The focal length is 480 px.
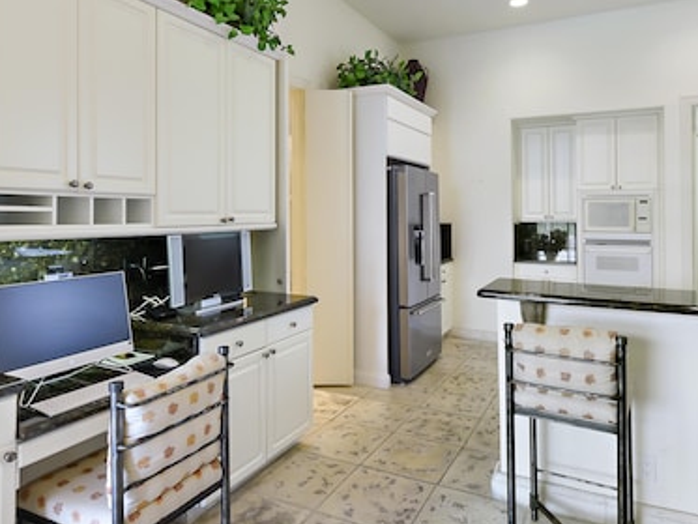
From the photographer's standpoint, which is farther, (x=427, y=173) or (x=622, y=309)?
(x=427, y=173)

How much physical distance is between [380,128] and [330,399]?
7.19ft

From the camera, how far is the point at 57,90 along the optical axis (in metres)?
1.86

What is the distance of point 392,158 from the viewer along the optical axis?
4012 millimetres

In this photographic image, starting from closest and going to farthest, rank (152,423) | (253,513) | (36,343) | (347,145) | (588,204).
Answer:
(152,423) < (36,343) < (253,513) < (347,145) < (588,204)

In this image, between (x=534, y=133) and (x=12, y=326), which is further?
(x=534, y=133)

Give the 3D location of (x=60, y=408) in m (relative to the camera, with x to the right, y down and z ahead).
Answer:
(-0.96, 0.48, 1.75)

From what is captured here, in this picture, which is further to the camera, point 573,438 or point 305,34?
point 305,34

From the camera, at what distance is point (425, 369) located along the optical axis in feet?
14.6

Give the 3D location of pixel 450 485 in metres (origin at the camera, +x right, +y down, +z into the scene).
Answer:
(0.55, 1.16, 2.63)

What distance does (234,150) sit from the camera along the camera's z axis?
2.75 m

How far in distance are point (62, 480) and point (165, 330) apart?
27.2 inches

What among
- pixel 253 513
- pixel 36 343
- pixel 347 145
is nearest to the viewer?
pixel 36 343

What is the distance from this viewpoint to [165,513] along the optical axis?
1.76 m

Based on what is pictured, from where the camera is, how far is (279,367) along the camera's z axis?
281 cm

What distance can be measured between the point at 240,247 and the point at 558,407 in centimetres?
190

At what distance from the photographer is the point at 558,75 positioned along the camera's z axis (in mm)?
4729

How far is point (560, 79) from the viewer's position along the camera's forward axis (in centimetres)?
472

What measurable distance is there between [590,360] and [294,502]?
1.61 meters

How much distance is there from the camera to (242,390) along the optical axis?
8.38 ft

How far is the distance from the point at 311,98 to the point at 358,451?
2.68 meters

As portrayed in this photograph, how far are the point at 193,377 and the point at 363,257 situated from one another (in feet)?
7.96

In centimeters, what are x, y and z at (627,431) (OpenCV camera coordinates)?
(107, 64, 184)
